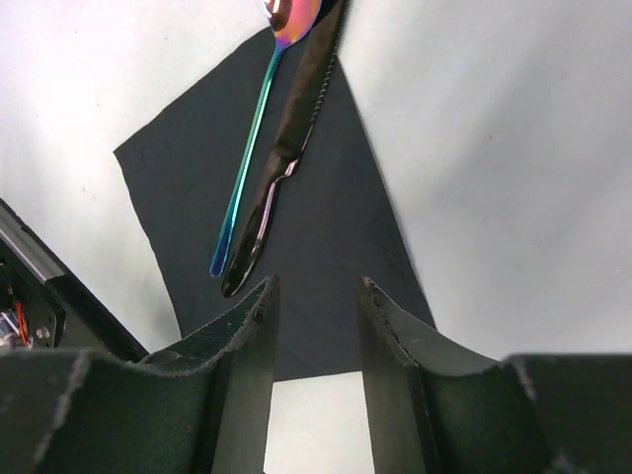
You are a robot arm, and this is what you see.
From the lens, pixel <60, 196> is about 0.37 metres away.
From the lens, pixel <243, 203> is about 0.25 metres away.
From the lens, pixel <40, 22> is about 0.33 metres away.
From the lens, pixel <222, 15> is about 0.23 metres away.
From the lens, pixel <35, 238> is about 0.42 metres away.
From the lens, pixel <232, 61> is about 0.23 metres away.
